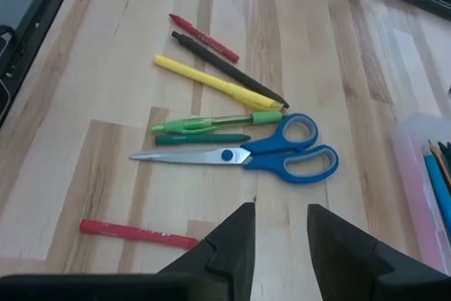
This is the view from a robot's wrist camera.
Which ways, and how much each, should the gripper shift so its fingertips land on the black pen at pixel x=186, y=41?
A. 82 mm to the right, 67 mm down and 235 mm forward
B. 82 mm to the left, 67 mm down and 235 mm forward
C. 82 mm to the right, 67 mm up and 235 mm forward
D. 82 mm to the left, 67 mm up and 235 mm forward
D
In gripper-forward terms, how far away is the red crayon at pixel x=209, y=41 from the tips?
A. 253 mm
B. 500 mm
A
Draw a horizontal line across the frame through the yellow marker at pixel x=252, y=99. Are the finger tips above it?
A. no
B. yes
A
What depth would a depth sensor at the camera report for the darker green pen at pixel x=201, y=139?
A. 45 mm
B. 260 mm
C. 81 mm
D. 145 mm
B
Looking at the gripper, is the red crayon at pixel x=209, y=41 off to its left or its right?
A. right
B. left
B
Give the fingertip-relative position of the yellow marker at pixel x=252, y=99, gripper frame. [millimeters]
13 mm to the left, 11 mm up and 207 mm forward
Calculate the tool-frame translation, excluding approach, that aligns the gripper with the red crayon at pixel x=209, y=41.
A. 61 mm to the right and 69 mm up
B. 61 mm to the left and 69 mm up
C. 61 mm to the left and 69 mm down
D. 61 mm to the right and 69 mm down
B
